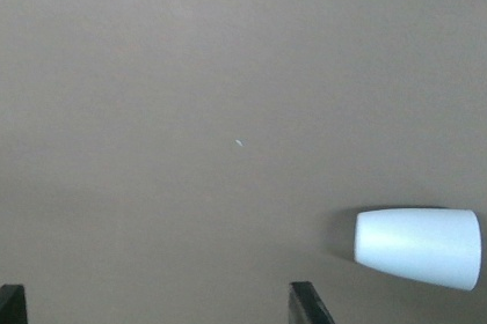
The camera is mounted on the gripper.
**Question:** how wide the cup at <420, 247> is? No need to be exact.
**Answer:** The cup at <420, 247>: about 7 centimeters.

